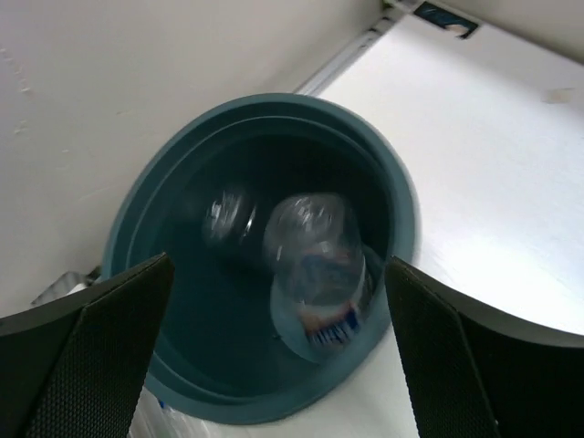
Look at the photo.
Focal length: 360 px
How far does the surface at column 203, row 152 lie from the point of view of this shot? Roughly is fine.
30cm
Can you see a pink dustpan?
no
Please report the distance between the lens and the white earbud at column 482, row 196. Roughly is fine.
no white earbud in this image
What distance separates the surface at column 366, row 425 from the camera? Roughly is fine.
38cm
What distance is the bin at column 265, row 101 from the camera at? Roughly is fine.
27cm
